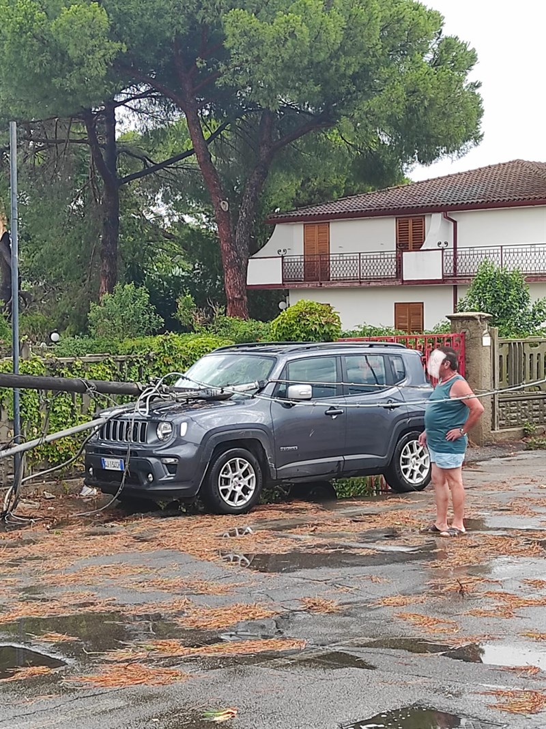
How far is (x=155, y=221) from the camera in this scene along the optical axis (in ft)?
150

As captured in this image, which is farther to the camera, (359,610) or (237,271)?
(237,271)

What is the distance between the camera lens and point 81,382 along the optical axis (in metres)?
11.0

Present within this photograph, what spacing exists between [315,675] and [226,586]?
2.63m

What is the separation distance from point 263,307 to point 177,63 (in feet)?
42.3

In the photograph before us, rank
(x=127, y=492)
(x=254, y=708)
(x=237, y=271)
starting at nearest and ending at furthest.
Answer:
(x=254, y=708), (x=127, y=492), (x=237, y=271)

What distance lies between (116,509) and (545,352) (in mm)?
11144

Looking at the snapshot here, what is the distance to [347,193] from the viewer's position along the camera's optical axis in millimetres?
48656

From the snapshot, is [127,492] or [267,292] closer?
[127,492]

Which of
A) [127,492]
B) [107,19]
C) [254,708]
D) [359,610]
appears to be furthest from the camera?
[107,19]

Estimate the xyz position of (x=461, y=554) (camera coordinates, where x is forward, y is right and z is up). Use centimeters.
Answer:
(982, 169, -170)

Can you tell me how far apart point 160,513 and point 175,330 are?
31496 millimetres

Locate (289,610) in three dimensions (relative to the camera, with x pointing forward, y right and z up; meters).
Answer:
(7.82, 0.12, -1.76)

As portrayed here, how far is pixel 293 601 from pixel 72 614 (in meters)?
1.61

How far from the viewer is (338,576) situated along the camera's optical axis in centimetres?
899

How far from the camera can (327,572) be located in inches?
362

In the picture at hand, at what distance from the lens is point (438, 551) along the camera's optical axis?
9969 millimetres

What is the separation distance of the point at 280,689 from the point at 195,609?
2137 millimetres

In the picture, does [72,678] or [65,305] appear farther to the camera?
[65,305]

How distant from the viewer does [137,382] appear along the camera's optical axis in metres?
14.0

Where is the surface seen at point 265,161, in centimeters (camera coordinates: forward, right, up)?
(3894, -25, 723)

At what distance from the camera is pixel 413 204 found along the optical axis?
140 feet

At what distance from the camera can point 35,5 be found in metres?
34.6
